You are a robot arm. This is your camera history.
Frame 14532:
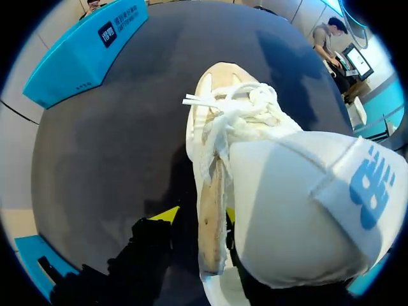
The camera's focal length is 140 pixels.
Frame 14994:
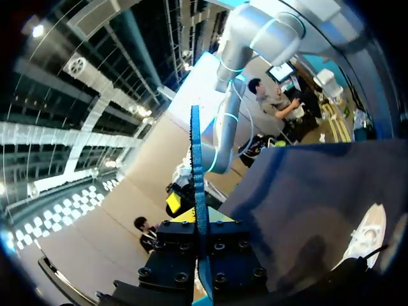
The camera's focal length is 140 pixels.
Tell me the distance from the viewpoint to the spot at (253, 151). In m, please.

1.544 metres

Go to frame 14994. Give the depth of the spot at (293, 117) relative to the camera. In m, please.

1.561 metres

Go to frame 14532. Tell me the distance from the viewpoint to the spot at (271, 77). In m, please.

0.196 metres

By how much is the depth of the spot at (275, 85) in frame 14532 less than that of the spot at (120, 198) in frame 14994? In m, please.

1.891 metres

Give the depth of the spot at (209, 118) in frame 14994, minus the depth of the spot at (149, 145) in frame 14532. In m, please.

1.673 metres

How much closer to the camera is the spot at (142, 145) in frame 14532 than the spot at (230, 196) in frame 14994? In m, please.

0.729 metres

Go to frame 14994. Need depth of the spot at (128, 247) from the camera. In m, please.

1.507 metres

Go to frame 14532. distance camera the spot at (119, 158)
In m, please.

0.159 metres

